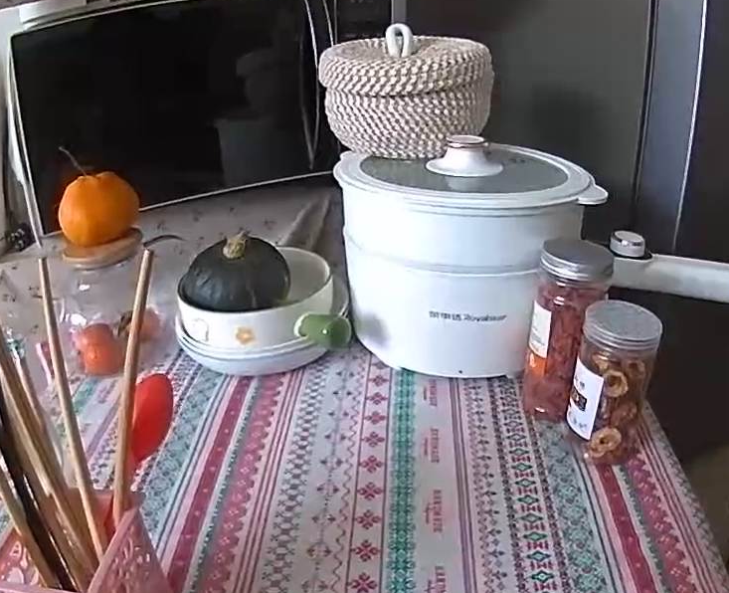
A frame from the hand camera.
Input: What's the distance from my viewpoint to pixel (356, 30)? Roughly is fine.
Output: Somewhere near 70 centimeters.
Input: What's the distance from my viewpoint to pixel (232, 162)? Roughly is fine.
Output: Somewhere near 72 centimeters.
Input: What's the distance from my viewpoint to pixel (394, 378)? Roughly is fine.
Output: Somewhere near 56 centimeters.
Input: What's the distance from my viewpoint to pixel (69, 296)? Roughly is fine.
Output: Somewhere near 56 centimeters.
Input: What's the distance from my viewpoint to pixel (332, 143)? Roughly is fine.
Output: Somewhere near 76 centimeters.
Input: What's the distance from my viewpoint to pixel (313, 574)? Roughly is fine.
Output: Somewhere near 36 centimeters.
